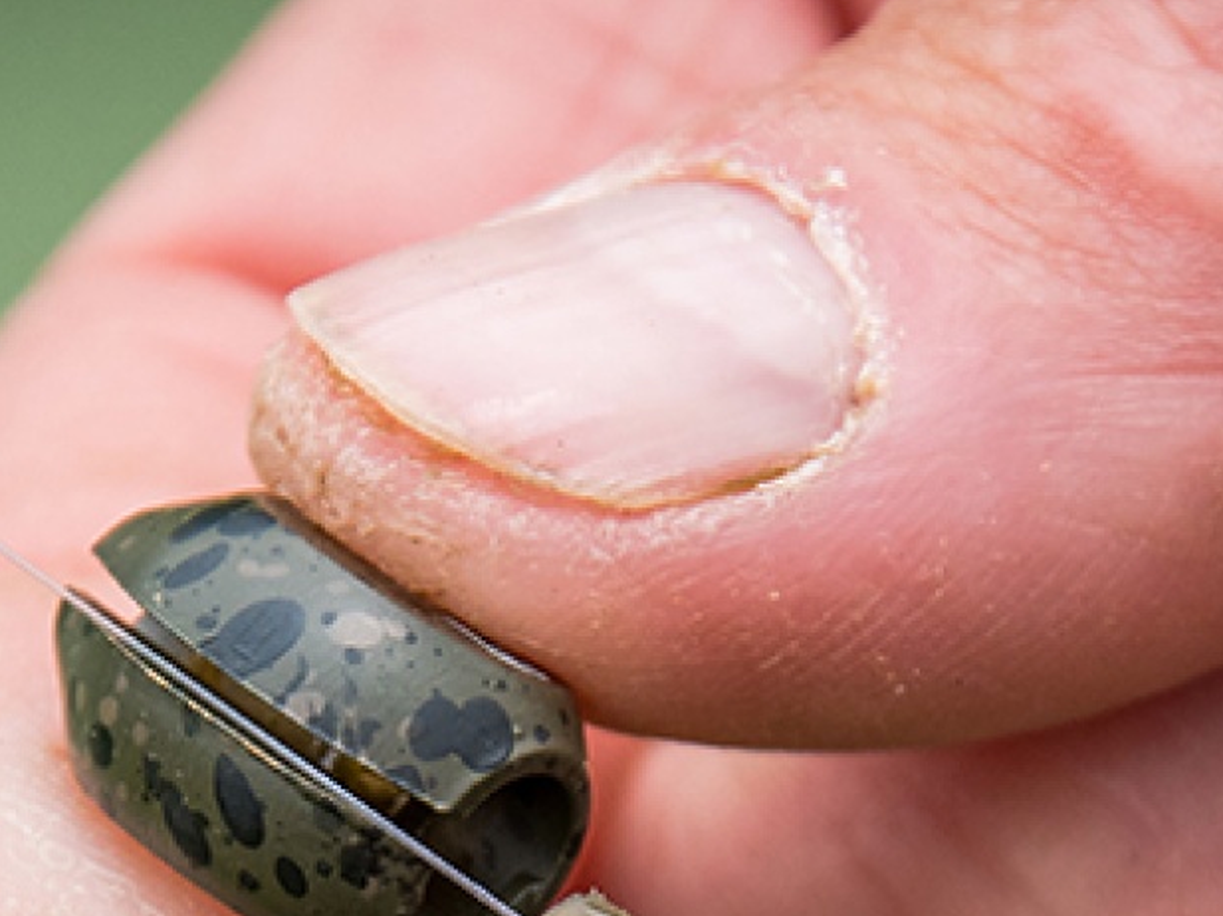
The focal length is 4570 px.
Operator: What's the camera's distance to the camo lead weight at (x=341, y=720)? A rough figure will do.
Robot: Around 11 cm
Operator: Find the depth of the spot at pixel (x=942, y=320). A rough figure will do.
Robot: Around 11 cm
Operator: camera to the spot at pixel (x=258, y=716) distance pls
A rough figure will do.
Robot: Around 11 cm
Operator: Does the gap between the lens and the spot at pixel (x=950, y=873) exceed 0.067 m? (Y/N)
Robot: Y
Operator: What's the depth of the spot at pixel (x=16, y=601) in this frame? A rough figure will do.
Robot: Around 13 cm
